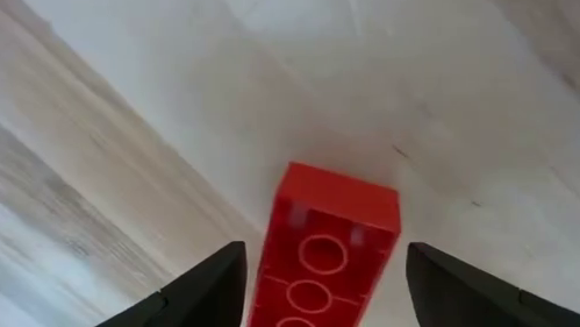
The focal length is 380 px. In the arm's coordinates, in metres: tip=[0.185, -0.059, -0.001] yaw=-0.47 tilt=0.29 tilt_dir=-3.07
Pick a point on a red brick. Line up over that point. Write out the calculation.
Red brick: pixel (321, 270)
Going straight down, the gripper lands at: (331, 259)
Offset right in the image ≈ 0.000 m
Offset up in the image ≈ 0.008 m (as if seen from straight overhead; perspective puts the point's pixel below the landing spot)
Image right, in the arm's axes = (cos(yaw), sin(yaw)) = (cos(-0.47), sin(-0.47)) = (0.892, -0.453)
Image up, in the arm's axes = (-sin(yaw), cos(yaw)) = (0.453, 0.892)
Move = offset right × image right + offset up × image up = 0.000 × (0.892, -0.453) + 0.008 × (0.453, 0.892) = (0.004, 0.007) m
New position = tip + move = (0.185, -0.059) + (0.004, 0.007) = (0.189, -0.052) m
Length of the move = √(0.004² + 0.007²) = 0.008 m
Lined up before moving (within 0.02 m)? 0.008 < 0.02, so yes
